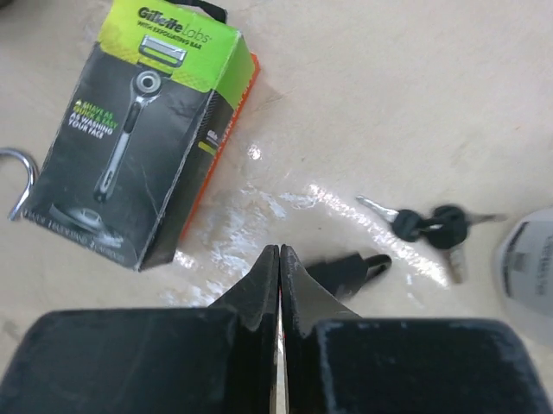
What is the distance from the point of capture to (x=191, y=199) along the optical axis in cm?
26.5

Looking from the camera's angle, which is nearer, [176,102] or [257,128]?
[176,102]

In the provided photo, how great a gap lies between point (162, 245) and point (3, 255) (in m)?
0.197

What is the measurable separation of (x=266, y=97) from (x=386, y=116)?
108mm

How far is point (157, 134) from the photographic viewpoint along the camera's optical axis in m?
0.234

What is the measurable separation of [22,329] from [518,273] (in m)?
0.437

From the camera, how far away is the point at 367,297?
29.8 centimetres

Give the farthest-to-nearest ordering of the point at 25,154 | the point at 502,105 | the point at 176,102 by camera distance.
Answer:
the point at 25,154, the point at 502,105, the point at 176,102

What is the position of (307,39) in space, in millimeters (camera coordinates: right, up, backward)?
(21, 156, -303)

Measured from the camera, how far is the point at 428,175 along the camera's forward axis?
0.294 metres

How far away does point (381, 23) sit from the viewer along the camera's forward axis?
0.979 ft

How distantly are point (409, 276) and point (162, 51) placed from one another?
0.263 meters

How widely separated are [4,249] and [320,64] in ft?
1.138

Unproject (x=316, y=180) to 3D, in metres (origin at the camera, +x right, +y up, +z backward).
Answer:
(0.029, 0.028, -0.302)

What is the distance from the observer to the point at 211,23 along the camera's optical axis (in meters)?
0.231

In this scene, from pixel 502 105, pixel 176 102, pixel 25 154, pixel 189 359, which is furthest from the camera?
pixel 25 154

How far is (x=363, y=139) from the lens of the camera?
0.981 feet

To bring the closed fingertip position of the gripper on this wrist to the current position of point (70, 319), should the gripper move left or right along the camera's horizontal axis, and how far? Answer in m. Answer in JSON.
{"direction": "left", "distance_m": 0.020}

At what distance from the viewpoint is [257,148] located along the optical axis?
30.6cm

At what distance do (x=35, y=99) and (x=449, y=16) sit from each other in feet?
1.280

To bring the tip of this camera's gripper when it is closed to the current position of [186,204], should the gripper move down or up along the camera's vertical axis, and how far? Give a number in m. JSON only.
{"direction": "up", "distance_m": 0.024}

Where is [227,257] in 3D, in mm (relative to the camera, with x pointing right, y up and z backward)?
(-50, -41, -307)

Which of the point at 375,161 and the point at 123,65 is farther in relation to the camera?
the point at 375,161

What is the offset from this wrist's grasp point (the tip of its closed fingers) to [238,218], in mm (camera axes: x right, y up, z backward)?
(-39, 12, -158)

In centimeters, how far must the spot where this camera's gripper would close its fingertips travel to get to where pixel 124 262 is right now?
13.8

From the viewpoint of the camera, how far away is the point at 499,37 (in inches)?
11.43

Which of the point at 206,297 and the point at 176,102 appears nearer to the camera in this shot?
the point at 176,102
